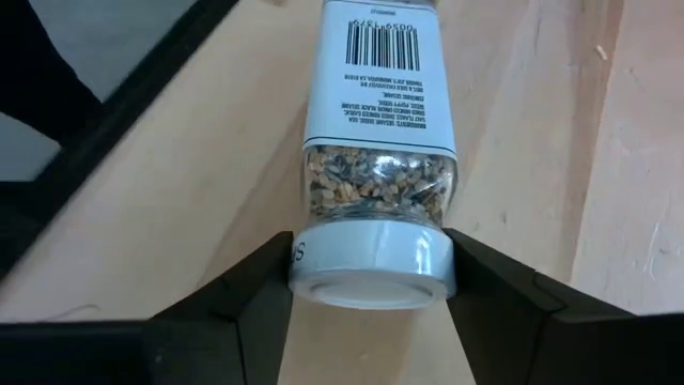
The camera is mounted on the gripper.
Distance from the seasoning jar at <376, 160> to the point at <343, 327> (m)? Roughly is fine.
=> 0.06 meters
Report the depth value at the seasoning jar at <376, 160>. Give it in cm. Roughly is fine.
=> 9 centimeters
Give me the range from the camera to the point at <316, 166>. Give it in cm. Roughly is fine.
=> 9 centimeters
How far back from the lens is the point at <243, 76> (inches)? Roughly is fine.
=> 6 inches
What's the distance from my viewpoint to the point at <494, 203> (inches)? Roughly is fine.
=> 5 inches
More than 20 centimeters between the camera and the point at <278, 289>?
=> no
